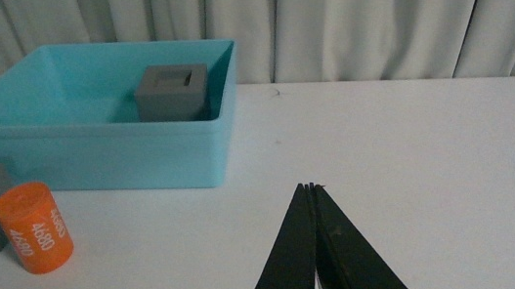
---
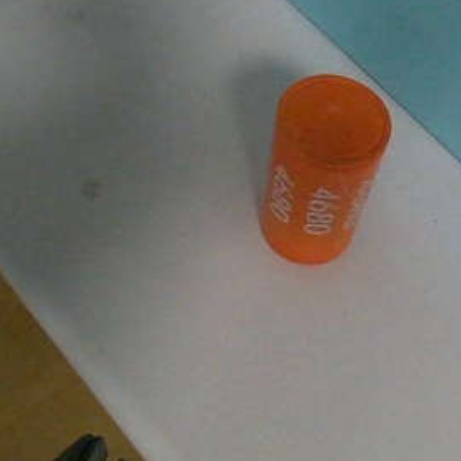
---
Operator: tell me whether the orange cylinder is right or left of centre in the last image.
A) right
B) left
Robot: A) right
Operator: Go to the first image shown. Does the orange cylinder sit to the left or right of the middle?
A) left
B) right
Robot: A) left
